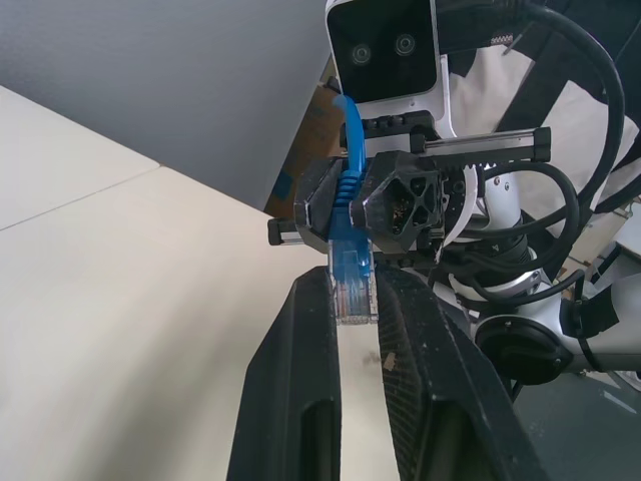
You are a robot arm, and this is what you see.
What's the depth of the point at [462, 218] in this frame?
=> 18.3 cm
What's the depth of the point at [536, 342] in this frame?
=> 29.3 cm
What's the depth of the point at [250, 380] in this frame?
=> 6.5 cm
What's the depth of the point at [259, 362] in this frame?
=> 6.8 cm
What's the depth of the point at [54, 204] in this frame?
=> 41.6 cm
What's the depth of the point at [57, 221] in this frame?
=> 39.5 cm
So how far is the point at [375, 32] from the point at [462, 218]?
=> 9.0 cm
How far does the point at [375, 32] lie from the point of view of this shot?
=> 14.0 cm
